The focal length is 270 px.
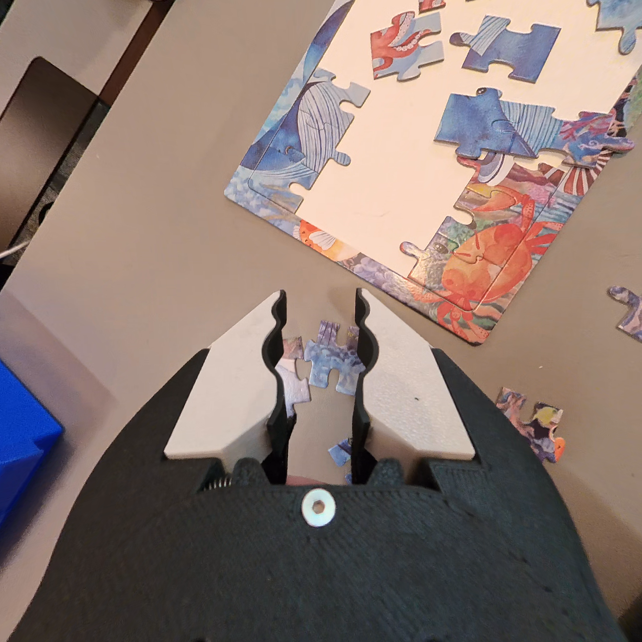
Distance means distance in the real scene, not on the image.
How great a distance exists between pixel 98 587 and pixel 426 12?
31.3 cm

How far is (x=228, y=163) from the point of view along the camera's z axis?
0.213 metres

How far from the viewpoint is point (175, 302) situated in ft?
0.711

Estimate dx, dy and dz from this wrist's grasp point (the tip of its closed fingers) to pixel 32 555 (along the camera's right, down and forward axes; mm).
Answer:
(-249, 218, 81)

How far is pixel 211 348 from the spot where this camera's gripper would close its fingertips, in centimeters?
7.4

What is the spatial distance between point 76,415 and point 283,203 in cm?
24.9

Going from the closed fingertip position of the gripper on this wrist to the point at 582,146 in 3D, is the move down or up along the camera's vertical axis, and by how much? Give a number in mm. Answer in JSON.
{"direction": "up", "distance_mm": 89}

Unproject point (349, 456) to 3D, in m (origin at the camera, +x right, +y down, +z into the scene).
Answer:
(0.020, 0.092, 0.183)

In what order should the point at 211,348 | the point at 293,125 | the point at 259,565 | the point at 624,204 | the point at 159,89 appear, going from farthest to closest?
the point at 159,89
the point at 293,125
the point at 624,204
the point at 211,348
the point at 259,565

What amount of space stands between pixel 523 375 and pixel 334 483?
140mm

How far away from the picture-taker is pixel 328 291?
0.634ft

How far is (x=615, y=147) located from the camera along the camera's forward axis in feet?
0.520

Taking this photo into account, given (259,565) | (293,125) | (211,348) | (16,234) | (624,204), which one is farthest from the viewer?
(16,234)

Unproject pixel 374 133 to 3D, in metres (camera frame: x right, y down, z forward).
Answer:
(0.038, -0.134, 0.192)

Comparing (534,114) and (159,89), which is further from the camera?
(159,89)

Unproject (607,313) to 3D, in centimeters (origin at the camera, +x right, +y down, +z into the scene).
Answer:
(16.8, -0.4, 15.8)

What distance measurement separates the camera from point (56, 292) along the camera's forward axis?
24.1cm

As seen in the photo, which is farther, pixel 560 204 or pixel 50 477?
pixel 50 477

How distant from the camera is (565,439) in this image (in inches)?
6.26

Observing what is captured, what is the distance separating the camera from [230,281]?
20.8 cm

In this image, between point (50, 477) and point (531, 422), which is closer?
point (531, 422)

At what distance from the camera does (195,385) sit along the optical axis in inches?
3.11

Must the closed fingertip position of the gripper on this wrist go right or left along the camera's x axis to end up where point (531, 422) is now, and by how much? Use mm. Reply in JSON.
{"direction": "right", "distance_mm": 127}

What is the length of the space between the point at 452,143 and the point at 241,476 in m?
0.221

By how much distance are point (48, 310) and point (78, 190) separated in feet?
0.363

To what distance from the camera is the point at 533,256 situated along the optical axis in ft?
0.548

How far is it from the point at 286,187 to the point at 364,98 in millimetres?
83
